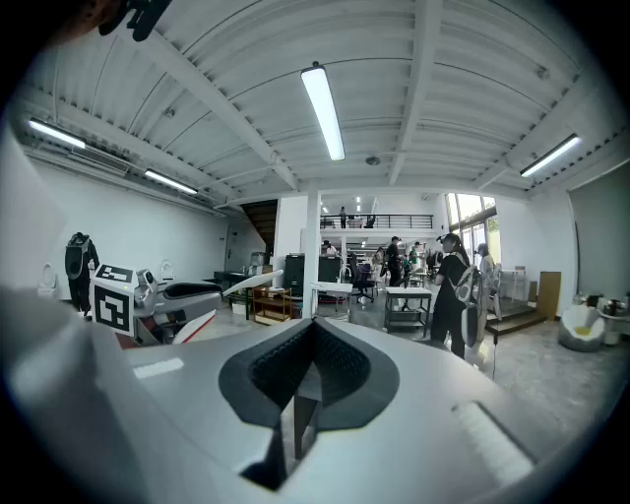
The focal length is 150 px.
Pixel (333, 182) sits 279 centimeters from the camera.
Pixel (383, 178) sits 254 centimeters from the camera.
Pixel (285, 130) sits 162 centimeters from the camera.
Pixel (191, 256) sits 381 centimeters from the camera.
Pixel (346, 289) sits 243 centimeters from the camera.
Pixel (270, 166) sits 212 centimeters from the camera.
